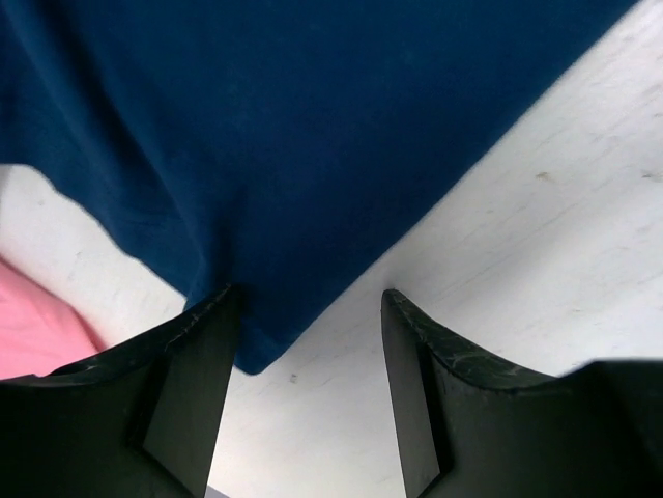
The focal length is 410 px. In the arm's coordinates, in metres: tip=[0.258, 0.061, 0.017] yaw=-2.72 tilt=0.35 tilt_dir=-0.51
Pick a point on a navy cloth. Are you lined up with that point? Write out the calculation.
Navy cloth: pixel (256, 144)
Where the gripper would land: (311, 292)
Error right in the picture ≈ -0.016 m
Error up in the picture ≈ 0.055 m
Picture right, in the arm's axes = (cos(yaw), sin(yaw)) = (cos(-2.72), sin(-2.72)) = (-0.912, -0.409)
Picture up, in the arm's axes = (-sin(yaw), cos(yaw)) = (0.409, -0.912)
Move = error right × picture right + error up × picture up = -0.016 × (-0.912, -0.409) + 0.055 × (0.409, -0.912) = (0.037, -0.044) m
Target = tip + move = (0.258, 0.061) + (0.037, -0.044) = (0.295, 0.017) m
Distance to move = √(0.037² + (-0.044)²) = 0.057 m
Lined up (within 0.02 m)? 0.057 ≥ 0.02, so no
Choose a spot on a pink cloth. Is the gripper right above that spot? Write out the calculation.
Pink cloth: pixel (45, 336)
Where the gripper would land: (311, 292)
Error right in the picture ≈ -0.141 m
Error up in the picture ≈ -0.054 m
Picture right, in the arm's axes = (cos(yaw), sin(yaw)) = (cos(-2.72), sin(-2.72)) = (-0.912, -0.409)
Picture up, in the arm's axes = (-sin(yaw), cos(yaw)) = (0.409, -0.912)
Move = error right × picture right + error up × picture up = -0.141 × (-0.912, -0.409) + (-0.054) × (0.409, -0.912) = (0.107, 0.107) m
Target = tip + move = (0.258, 0.061) + (0.107, 0.107) = (0.365, 0.168) m
Distance to move = √(0.107² + 0.107²) = 0.151 m
Lined up (within 0.02 m)? 0.151 ≥ 0.02, so no
